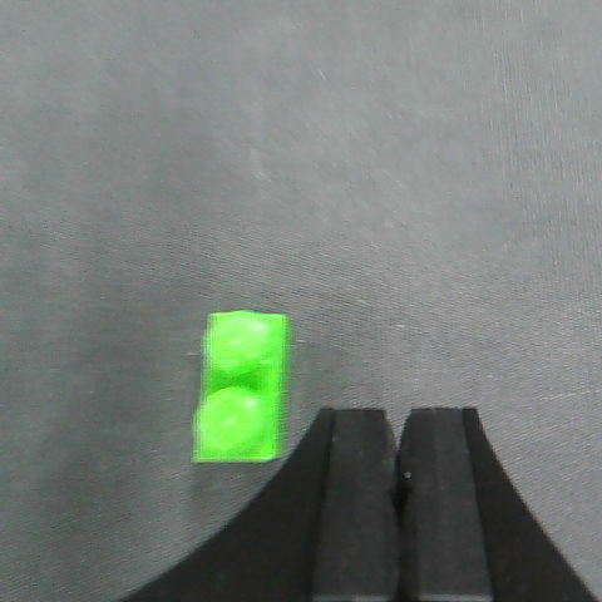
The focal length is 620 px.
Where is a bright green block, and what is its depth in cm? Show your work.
Pixel: (246, 344)
Edge pixels: (238, 460), (245, 311)
Size in the image = √((245 − 238)² + (460 − 311)²) = 149 px
Physical size ≈ 6.2 cm
Distance = focal length × physical size ÷ size in the image = 620 × 6.2 ÷ 149 = 25.8 cm
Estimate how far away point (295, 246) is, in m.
0.314
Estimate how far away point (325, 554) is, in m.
0.076
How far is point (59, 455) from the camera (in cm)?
28.4
